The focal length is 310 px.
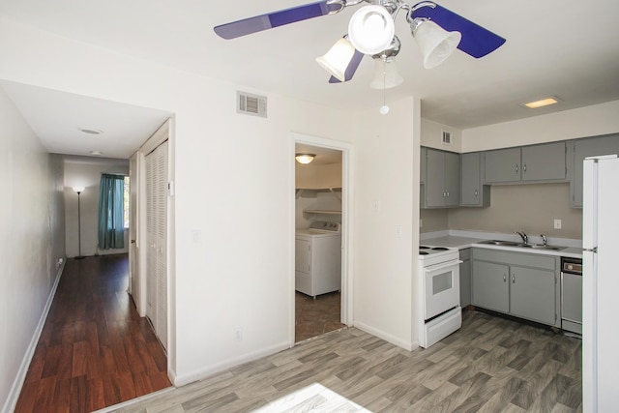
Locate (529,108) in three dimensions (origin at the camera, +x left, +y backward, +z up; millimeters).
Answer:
(-2284, -3246, 1014)

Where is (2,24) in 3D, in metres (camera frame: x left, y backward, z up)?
(1.63, -1.66, 0.97)

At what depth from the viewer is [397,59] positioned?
215 centimetres

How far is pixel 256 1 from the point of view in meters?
1.52

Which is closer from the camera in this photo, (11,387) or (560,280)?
(11,387)

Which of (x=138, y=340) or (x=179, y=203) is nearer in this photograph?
(x=179, y=203)

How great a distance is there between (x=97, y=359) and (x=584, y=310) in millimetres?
3684

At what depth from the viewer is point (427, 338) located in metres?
2.95

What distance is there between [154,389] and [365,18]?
2.70 metres

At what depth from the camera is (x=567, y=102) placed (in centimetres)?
303

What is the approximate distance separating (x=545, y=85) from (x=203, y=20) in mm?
2696

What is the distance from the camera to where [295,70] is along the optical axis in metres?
2.31

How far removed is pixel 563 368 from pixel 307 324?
2.31 meters

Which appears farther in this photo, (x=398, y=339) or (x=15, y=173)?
(x=398, y=339)

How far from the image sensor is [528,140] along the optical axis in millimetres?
3611

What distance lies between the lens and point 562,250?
3236mm

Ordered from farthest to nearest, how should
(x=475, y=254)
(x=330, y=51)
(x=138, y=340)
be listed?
(x=475, y=254)
(x=138, y=340)
(x=330, y=51)

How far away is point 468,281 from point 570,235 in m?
1.21

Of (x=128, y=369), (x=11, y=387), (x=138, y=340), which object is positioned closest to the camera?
(x=11, y=387)

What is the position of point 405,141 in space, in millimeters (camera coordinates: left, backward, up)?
(-910, -2957, 613)

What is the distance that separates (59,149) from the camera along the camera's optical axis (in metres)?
3.93

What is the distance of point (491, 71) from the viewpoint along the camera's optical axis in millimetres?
2316

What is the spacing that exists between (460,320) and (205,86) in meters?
3.41
